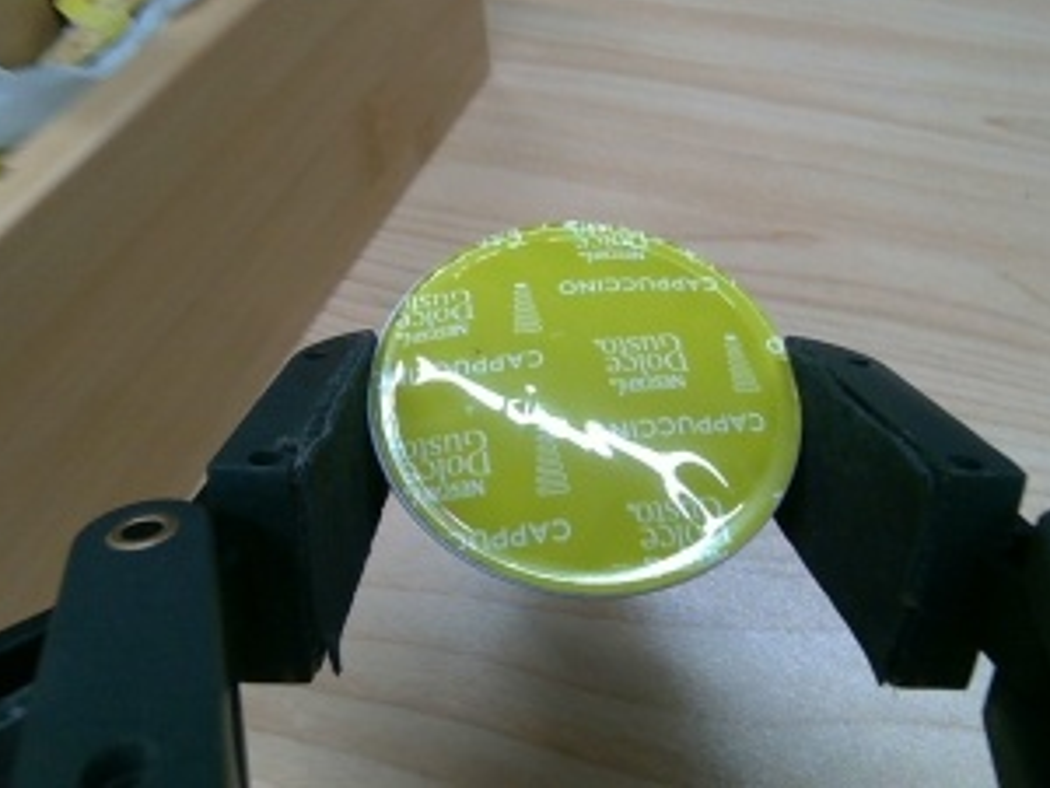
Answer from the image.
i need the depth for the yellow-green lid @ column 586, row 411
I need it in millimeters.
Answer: about 81 millimeters
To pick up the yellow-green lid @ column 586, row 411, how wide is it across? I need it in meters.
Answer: about 0.047 meters
